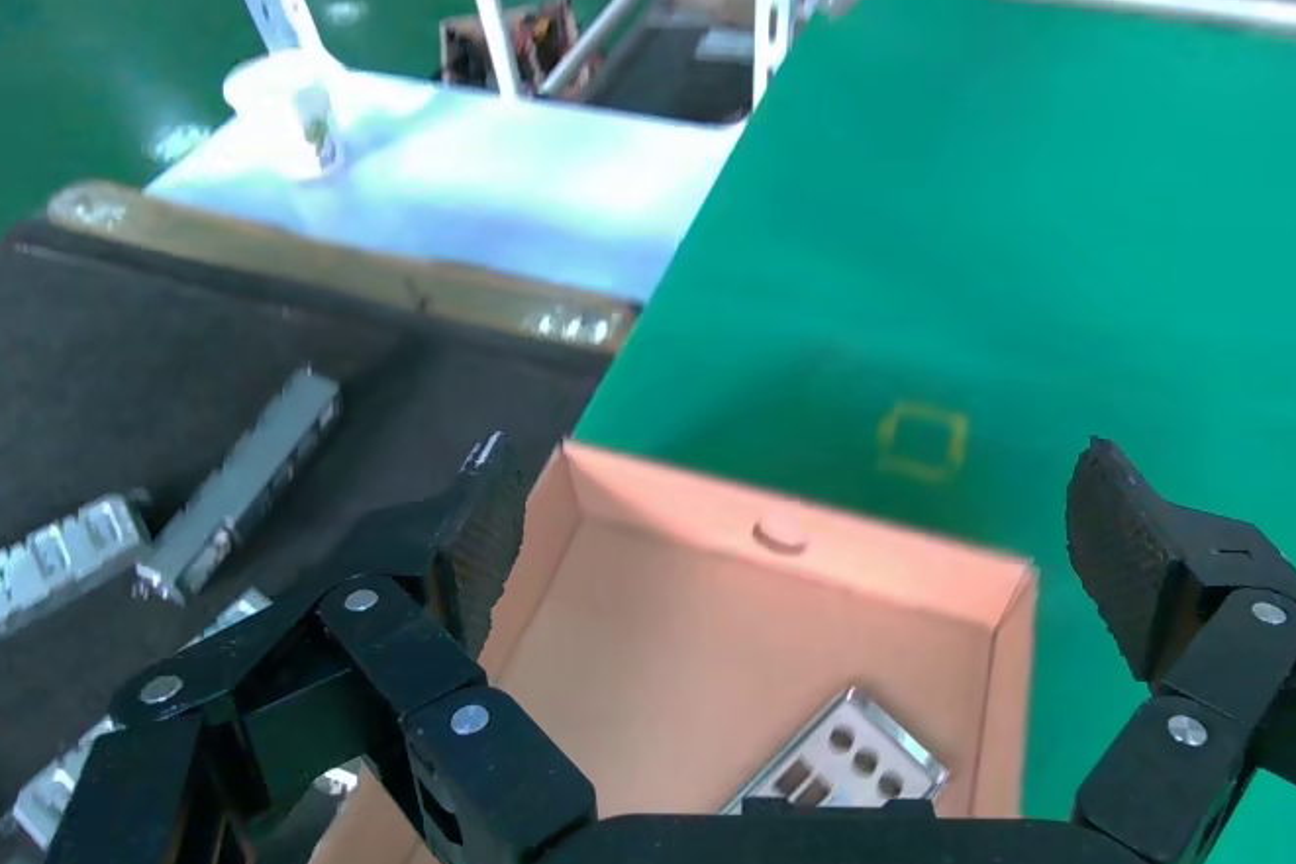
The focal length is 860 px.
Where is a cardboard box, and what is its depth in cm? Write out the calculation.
Location: (706, 641)
Edge pixels: (733, 795), (809, 505)
Apparent size = sqrt((809 - 733)^2 + (795 - 505)^2) = 300 px
True size: about 9.9 cm
Depth = focal length * true size / apparent size = 860 * 9.9 / 300 = 28.4 cm
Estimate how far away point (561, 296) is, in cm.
51.4
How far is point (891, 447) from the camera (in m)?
0.37
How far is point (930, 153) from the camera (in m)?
0.50
